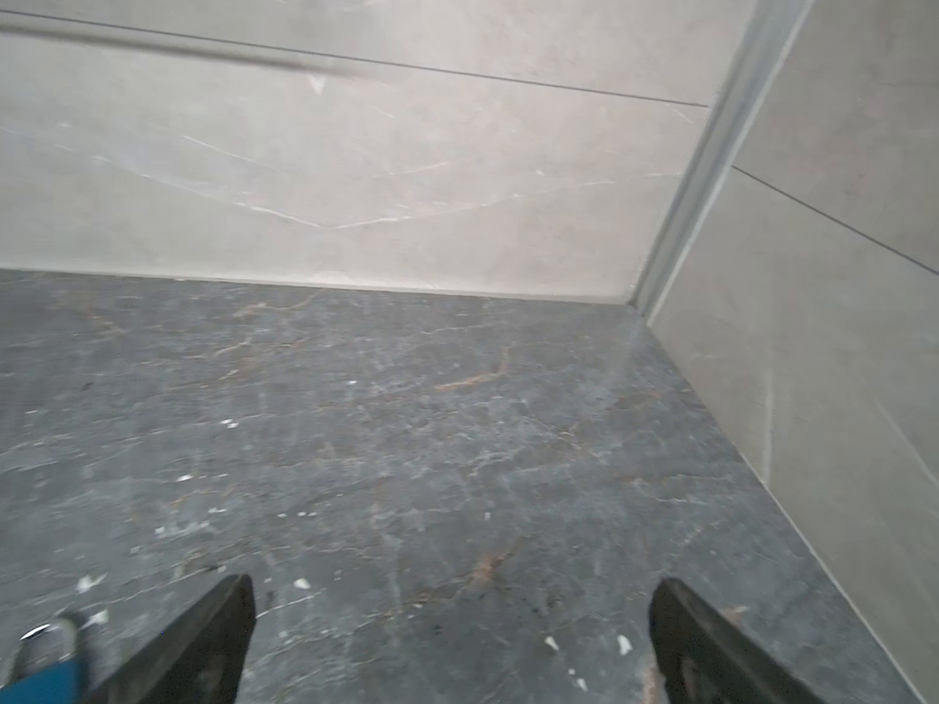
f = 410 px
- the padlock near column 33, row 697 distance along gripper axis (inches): 1.9
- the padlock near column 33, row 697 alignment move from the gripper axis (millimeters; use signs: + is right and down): [-202, 136]
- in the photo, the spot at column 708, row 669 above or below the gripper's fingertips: below
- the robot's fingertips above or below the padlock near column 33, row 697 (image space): above
